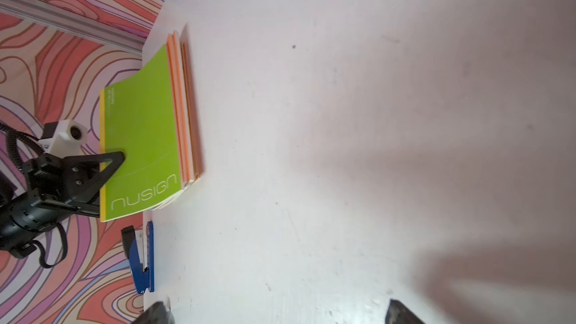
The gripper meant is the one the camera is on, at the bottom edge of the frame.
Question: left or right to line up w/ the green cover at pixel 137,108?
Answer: left

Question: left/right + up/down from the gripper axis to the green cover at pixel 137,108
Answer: 8.8in to the left and 1.3in up

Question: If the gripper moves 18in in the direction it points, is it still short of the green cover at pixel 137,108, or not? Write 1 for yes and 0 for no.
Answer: 0

